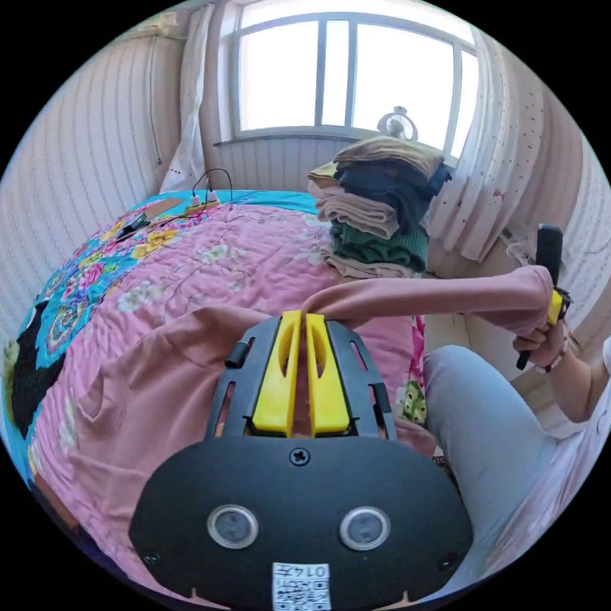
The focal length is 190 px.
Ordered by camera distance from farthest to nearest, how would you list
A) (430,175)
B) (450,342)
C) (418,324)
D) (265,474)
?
(450,342), (418,324), (430,175), (265,474)

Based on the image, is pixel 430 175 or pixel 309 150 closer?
pixel 430 175

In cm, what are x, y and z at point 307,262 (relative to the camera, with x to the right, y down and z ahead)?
(0.6, -11.4, 48.4)

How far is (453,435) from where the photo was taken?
215 mm

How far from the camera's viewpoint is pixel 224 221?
66.8 cm

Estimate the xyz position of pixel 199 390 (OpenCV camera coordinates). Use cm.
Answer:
(-16.7, 13.2, 24.6)

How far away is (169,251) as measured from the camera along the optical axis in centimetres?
53.5

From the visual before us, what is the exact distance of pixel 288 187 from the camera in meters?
1.375

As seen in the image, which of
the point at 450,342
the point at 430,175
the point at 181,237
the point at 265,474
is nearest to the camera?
the point at 265,474

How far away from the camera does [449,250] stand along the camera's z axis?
1.192 metres

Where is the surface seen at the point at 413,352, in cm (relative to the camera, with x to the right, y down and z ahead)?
(22.0, 9.4, 33.3)

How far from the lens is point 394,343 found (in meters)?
0.334

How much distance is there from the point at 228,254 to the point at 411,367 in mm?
546

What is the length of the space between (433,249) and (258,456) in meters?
1.671

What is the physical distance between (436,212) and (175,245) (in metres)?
1.505

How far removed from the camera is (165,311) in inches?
13.91

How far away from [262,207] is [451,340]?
1.406m

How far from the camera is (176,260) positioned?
48.8 cm

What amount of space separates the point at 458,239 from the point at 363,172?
124.2 centimetres

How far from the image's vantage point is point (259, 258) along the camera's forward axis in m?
0.496

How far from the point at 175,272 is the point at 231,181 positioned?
1.501m

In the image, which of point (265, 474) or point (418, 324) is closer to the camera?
point (265, 474)

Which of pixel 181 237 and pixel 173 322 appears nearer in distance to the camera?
pixel 173 322
